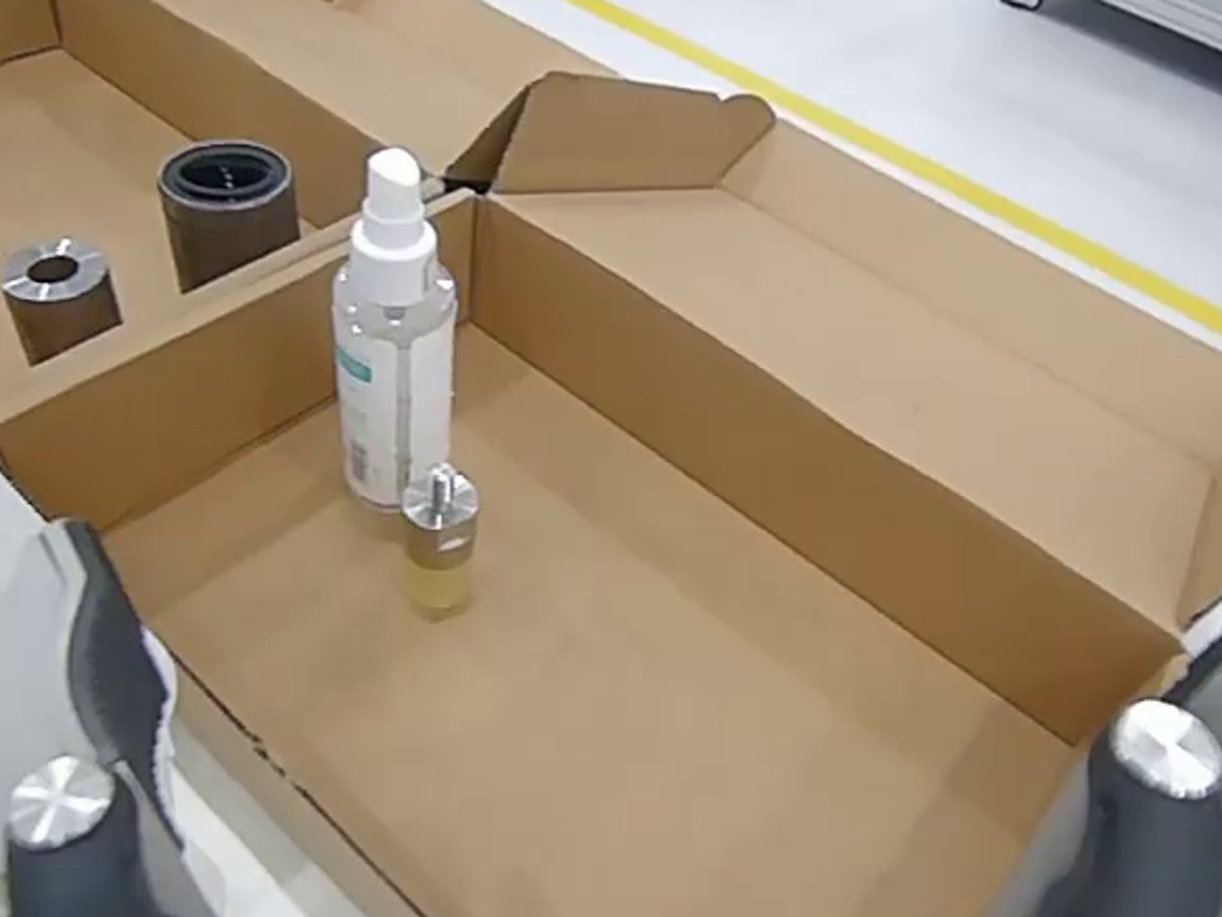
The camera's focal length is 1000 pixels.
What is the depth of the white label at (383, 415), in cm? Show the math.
Actual size ≈ 3.7 cm
Opposite edges: (342, 415), (448, 415)
Size in pixels = 448 - 342 = 106 px
Depth = focal length · actual size / size in pixels = 1000 · 3.7 / 106 = 34.9 cm
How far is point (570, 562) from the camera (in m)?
0.386
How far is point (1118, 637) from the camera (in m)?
0.333
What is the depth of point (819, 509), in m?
0.391
